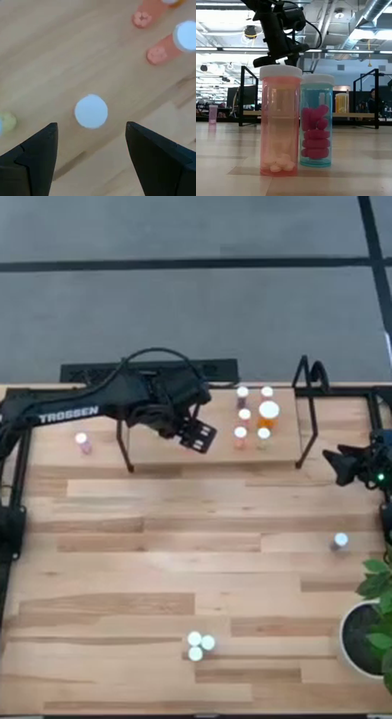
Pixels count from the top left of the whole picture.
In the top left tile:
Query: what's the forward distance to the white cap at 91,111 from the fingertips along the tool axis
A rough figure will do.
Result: Roughly 3 cm.
